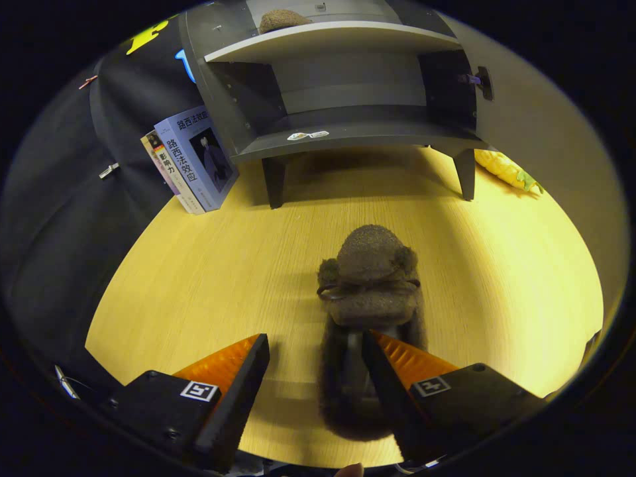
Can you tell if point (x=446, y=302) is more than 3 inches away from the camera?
yes
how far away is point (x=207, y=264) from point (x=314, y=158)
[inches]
13.9 inches
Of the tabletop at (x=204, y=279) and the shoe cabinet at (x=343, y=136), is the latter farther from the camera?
no
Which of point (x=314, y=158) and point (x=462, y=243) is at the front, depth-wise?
point (x=462, y=243)
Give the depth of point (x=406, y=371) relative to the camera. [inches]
3.3 inches
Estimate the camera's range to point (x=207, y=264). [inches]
11.8 inches
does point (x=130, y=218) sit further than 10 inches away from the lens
yes
